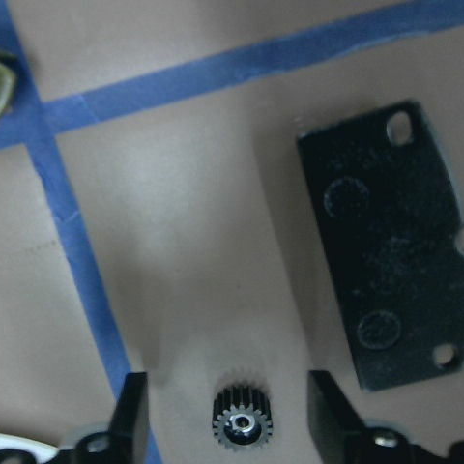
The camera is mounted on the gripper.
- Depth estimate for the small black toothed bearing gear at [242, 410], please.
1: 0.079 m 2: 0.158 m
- 2
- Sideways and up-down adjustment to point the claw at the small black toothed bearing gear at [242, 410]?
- Right 0.005 m; down 0.005 m
